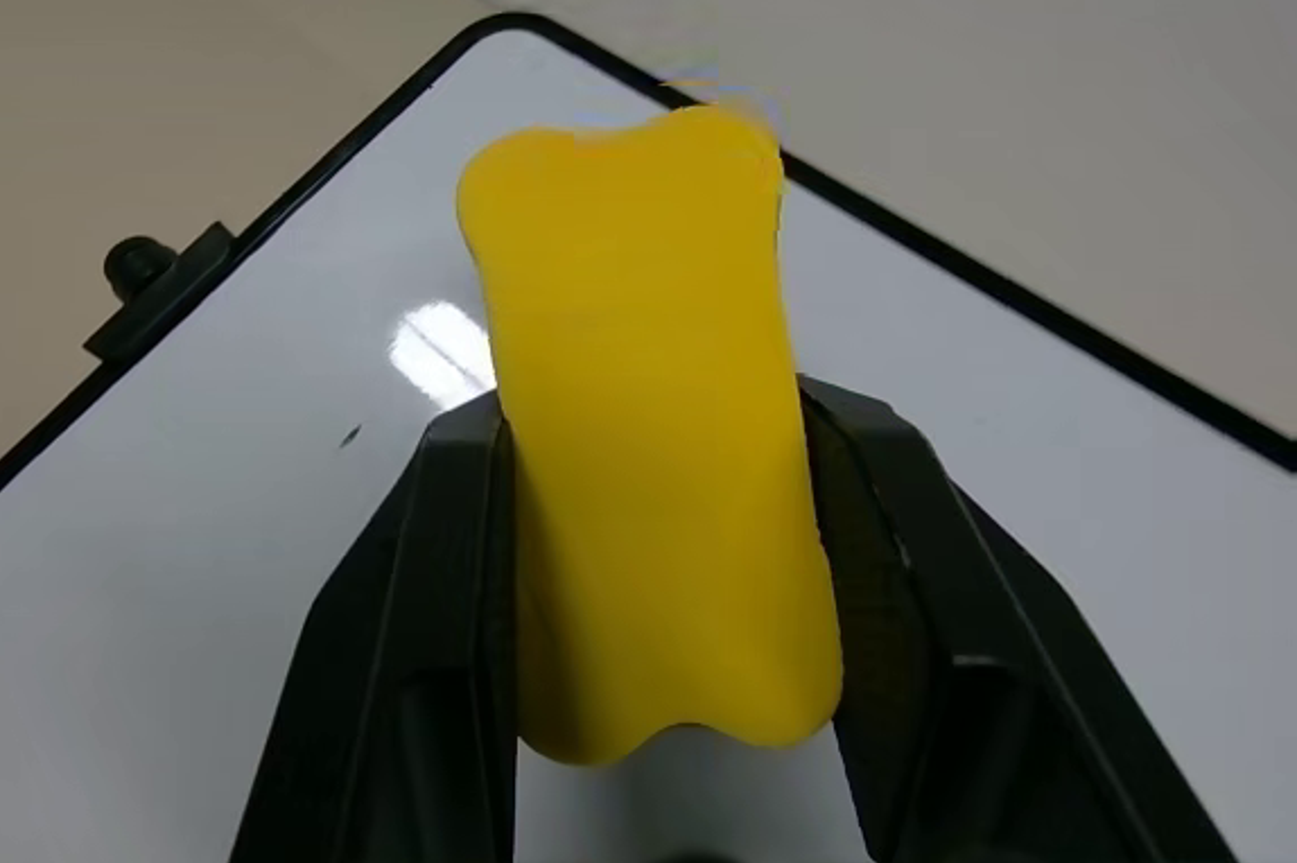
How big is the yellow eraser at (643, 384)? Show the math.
True size ≈ 6.2 cm
Edge pixels: (614, 131), (683, 721)
Size in the image = √((683 - 614)² + (721 - 131)²) = 594 px
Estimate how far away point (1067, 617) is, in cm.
6.5
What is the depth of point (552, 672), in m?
0.083
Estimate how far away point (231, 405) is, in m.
0.150
